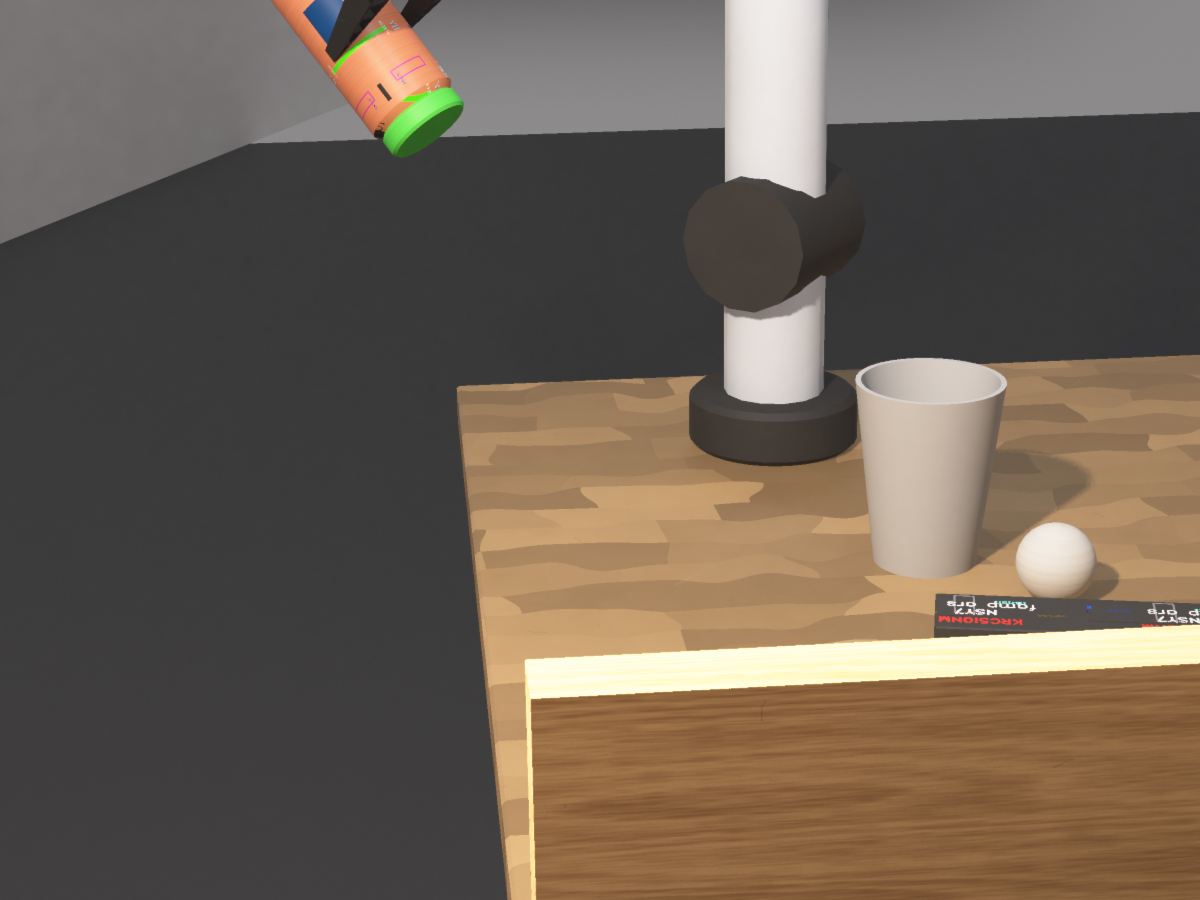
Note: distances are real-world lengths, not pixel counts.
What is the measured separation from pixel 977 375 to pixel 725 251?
0.20 meters

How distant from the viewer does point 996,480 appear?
4.640 feet

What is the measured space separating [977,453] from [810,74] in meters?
0.28

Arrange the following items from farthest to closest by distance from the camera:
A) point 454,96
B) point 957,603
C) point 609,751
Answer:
point 454,96, point 957,603, point 609,751

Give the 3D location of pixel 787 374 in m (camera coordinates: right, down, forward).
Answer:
(0.117, -0.047, 1.443)

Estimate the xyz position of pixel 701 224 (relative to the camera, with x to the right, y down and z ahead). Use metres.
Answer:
(0.062, -0.139, 1.418)

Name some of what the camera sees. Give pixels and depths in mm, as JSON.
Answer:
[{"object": "jar", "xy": [381, 74], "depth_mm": 1531}, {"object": "cup", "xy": [928, 461], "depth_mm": 1240}]

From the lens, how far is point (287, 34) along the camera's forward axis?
5609 mm

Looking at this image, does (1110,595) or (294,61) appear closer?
(1110,595)

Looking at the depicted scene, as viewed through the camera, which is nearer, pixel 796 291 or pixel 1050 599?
pixel 1050 599

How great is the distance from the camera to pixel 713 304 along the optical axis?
414.9cm

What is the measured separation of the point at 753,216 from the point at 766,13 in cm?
12.1

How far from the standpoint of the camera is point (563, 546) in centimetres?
132.3

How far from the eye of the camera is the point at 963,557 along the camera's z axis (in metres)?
1.27

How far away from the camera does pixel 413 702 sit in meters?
2.63

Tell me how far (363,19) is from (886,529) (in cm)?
50.0

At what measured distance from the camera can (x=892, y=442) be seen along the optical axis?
4.080ft

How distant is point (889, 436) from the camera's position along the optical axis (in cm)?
124.3
